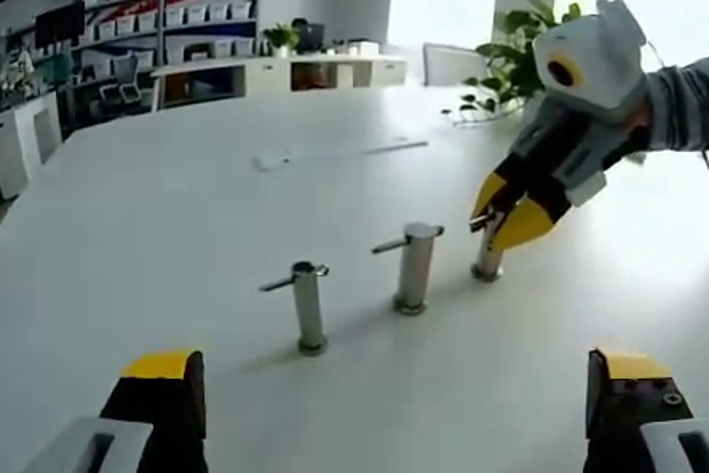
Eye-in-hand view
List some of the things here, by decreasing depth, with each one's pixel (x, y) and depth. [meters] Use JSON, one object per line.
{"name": "white storage bin", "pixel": [243, 47], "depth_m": 4.321}
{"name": "white storage bin", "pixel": [195, 13], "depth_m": 3.652}
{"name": "white storage bin", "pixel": [144, 59], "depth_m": 3.451}
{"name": "white storage bin", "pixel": [147, 21], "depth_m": 3.317}
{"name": "green potted plant", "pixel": [283, 37], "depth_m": 2.895}
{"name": "gray mesh office chair", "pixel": [443, 64], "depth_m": 1.664}

